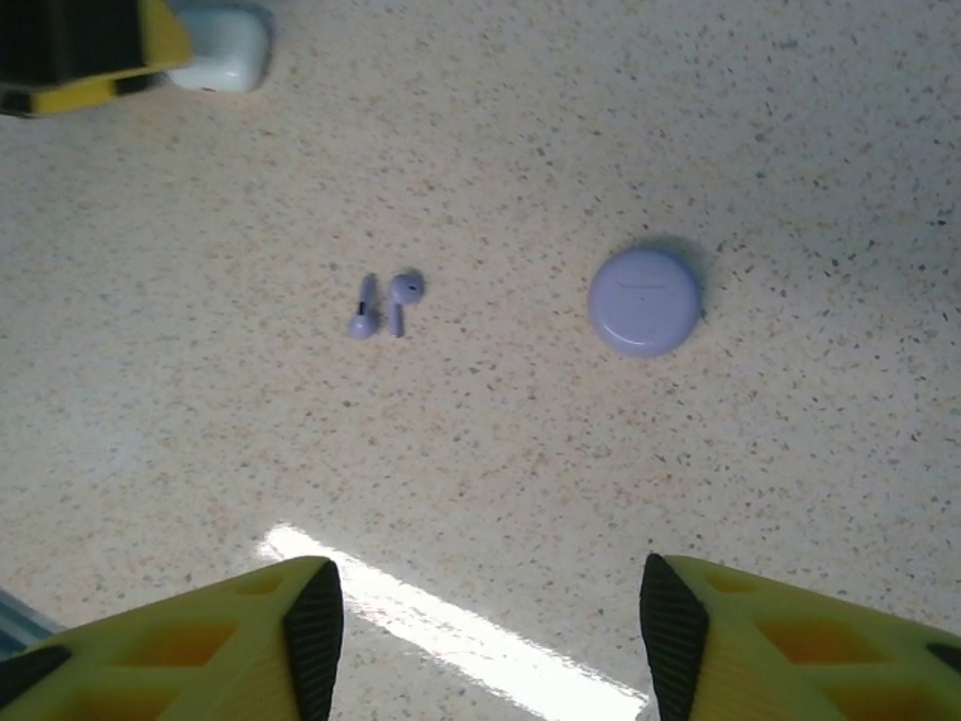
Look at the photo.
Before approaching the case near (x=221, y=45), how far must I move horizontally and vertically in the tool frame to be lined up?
14.7 centimeters to the left; 8.9 centimeters up.
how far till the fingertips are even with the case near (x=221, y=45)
~29.8 centimeters.
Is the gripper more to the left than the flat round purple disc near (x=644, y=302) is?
Yes.
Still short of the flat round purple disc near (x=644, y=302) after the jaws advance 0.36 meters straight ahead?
No.
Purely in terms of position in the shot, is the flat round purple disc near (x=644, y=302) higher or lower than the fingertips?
Higher.
